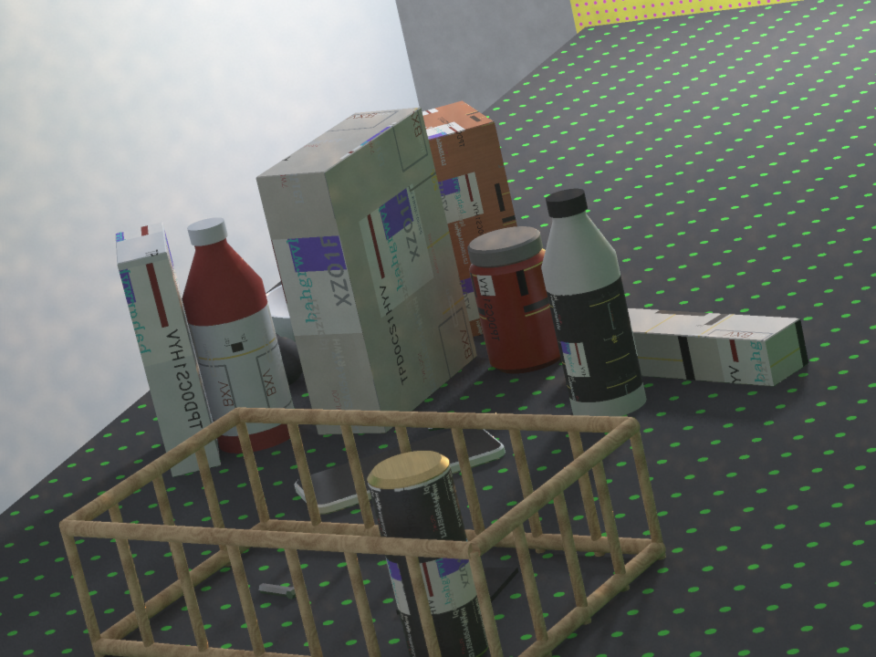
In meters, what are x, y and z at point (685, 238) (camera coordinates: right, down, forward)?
(0.221, -0.080, 2.705)

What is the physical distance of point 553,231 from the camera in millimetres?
2282

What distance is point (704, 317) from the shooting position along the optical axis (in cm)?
236.5

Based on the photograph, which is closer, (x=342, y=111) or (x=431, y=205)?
(x=431, y=205)

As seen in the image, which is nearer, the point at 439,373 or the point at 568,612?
the point at 568,612

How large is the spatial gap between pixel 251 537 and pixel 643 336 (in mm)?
518

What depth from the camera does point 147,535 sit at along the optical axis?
1999mm

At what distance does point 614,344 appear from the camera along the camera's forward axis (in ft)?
7.513

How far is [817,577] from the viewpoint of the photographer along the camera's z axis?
1943mm

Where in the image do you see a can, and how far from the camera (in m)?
(433, 515), 1.895 m

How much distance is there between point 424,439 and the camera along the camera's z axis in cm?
232.7

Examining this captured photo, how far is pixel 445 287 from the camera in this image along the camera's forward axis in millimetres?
2475

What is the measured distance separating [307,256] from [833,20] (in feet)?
3.873

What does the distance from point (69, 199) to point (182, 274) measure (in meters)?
0.225

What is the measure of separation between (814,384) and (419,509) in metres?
0.492

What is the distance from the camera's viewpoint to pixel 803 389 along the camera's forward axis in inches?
89.57

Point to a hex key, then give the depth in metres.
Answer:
(277, 590), 2.108 metres

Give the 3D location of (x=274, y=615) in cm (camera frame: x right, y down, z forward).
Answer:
(-11.3, 19.7, 207.9)

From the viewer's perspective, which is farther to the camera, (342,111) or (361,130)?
(342,111)
